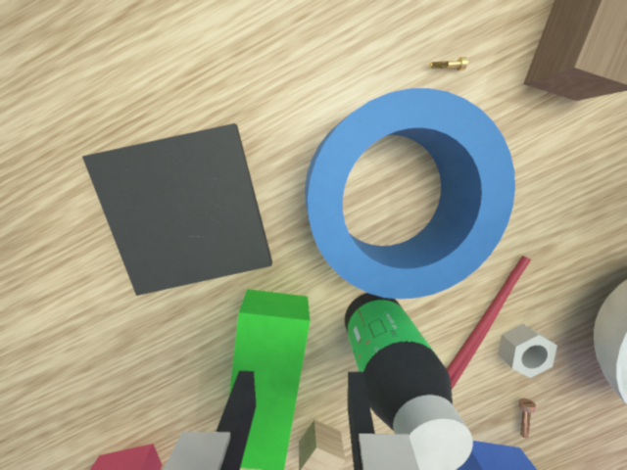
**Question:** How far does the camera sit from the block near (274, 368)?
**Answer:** 0.199 m.

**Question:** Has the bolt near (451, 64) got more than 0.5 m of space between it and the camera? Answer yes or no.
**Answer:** No.

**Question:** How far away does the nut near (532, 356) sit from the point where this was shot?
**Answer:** 0.243 m.

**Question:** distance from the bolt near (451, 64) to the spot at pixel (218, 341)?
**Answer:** 0.245 m.

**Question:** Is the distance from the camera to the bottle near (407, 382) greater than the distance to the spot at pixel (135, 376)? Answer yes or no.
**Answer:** No.

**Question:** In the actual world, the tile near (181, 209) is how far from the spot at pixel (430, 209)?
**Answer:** 0.168 m.

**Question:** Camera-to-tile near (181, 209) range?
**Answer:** 0.196 m.

